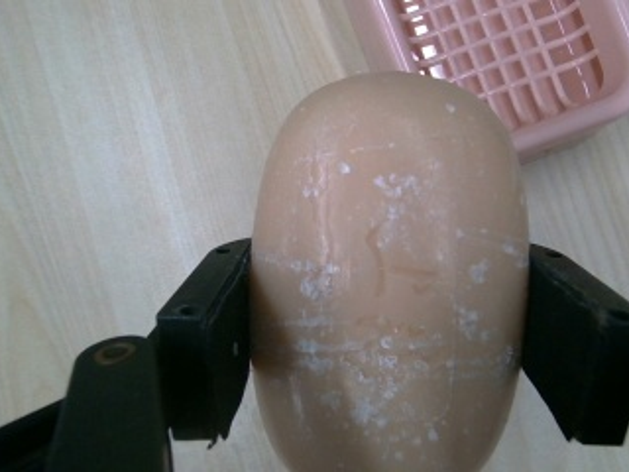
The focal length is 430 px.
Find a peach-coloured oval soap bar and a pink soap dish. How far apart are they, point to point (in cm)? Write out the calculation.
Peach-coloured oval soap bar: pixel (390, 270), depth ≈ 7.1 cm
Pink soap dish: pixel (549, 58), depth ≈ 16.2 cm
Difference in the image plane ≈ 10.3 cm
Depth difference = 16.2 − 7.1 = 9.1 cm
Total distance = √(difference in the image plane² + depth difference²) = √(10.3² + 9.1²) = 13.7 cm
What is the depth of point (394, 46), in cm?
14.8
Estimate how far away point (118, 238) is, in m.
0.177
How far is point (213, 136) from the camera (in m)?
0.179
